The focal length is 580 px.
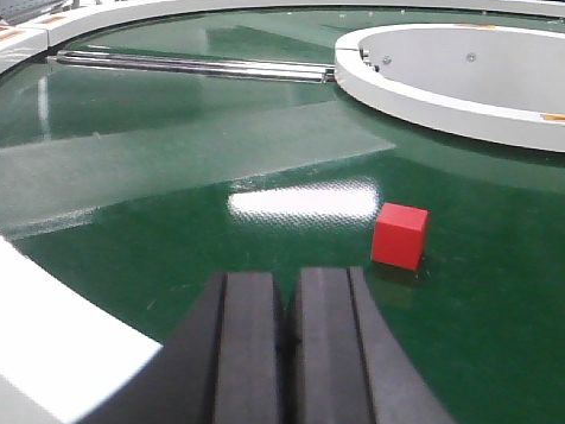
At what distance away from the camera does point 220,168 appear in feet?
1.968

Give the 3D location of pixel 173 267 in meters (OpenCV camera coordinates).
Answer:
(-0.080, 0.041, 0.437)

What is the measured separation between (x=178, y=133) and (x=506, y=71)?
31.07 inches

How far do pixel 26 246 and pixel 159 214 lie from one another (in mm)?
106

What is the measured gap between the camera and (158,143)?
654 mm

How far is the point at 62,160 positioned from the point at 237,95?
294mm

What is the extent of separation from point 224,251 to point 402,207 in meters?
0.143

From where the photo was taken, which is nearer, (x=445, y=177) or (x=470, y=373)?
(x=470, y=373)

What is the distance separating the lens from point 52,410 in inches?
10.35

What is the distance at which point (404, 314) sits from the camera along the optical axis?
39.8 centimetres

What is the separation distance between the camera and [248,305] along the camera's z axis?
103 millimetres

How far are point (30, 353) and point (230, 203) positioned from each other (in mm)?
267

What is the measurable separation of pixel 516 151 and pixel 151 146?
40.7 cm

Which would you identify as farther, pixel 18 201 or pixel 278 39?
pixel 278 39

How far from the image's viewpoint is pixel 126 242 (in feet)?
1.527

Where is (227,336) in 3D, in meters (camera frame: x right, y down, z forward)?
(-0.009, 0.020, 0.096)

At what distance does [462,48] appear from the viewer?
1.189 metres

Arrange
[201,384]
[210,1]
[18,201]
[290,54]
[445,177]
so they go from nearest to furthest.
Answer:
[201,384] → [18,201] → [445,177] → [290,54] → [210,1]

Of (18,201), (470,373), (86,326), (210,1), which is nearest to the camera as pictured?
(86,326)

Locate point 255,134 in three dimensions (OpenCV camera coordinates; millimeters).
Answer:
(-32, -90, 687)

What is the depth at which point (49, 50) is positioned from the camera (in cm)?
97.6

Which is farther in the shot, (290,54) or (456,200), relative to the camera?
(290,54)

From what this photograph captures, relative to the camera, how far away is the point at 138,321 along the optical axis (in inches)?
14.98
